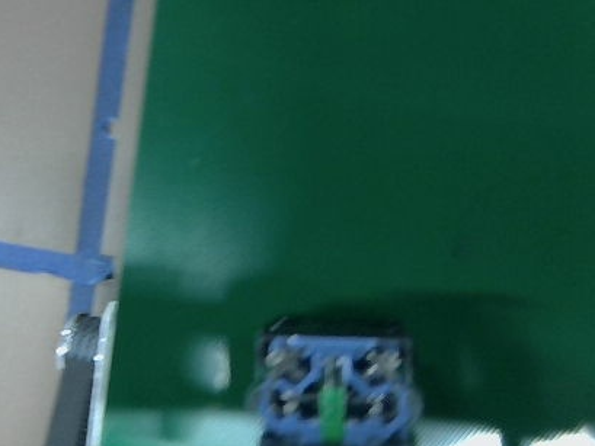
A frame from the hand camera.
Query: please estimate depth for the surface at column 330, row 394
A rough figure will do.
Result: 6 inches
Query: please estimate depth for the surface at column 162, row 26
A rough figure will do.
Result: 7 inches
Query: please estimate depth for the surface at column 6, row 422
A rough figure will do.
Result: 10 inches
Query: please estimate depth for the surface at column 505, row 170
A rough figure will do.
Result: 6 inches
